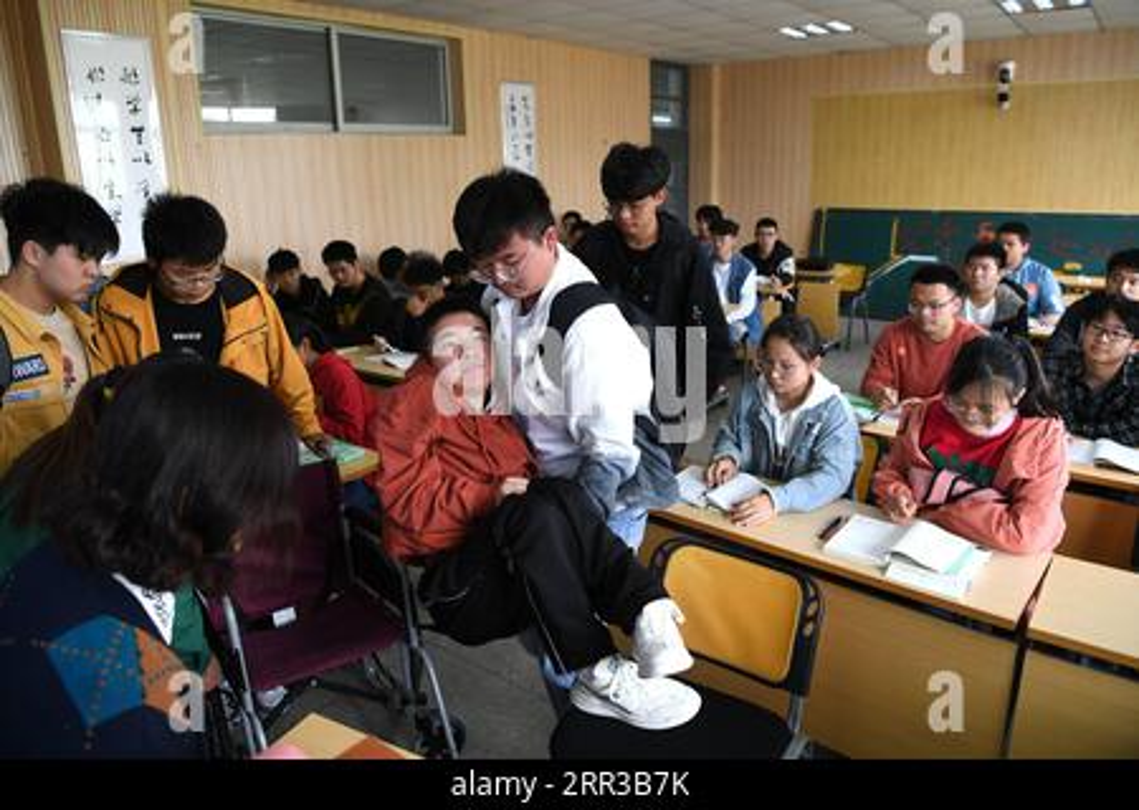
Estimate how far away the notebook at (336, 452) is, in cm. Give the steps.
Endpoints: (299, 452), (365, 450)
Real size ≈ 22.6 cm
Size in the image = sqrt((365 - 299)^2 + (452 - 450)^2) = 66 px
Focal length ≈ 780 px
Depth = focal length * real size / size in the image = 780 * 22.6 / 66 = 267.1 cm
